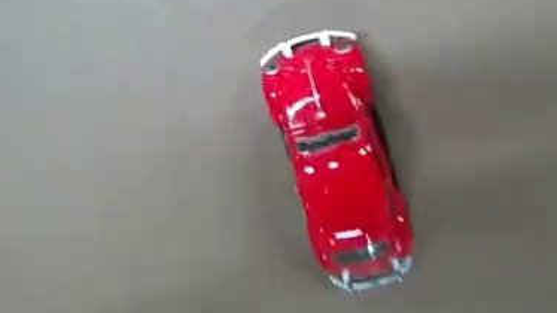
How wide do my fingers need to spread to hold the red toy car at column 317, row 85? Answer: about 1.6 in
